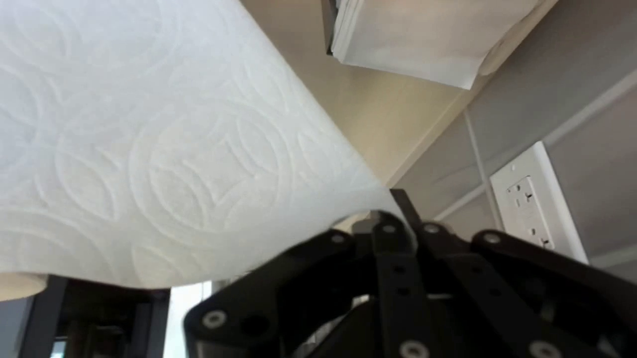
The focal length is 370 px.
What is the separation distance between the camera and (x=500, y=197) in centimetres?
35.5

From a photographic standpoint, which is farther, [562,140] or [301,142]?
[562,140]

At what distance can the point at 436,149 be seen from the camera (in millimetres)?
477

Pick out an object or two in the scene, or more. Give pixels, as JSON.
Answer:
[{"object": "paper towel", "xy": [209, 158]}]

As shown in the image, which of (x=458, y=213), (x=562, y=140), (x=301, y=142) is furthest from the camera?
(x=458, y=213)

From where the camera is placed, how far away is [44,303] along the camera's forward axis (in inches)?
117.12

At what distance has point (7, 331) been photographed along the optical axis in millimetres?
2714

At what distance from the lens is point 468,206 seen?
0.408 m

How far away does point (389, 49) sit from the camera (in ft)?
0.996

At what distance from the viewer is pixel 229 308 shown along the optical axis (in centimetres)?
9.0

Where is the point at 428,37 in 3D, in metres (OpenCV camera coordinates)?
(0.086, -0.115, 0.293)

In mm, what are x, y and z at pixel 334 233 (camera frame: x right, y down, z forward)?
(5, 18, 124)

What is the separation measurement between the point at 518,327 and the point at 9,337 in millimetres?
3700

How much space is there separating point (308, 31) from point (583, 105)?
0.969ft

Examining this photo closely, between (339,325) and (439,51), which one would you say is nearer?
(339,325)

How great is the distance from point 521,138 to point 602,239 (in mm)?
113

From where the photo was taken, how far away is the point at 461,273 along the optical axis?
0.096 meters
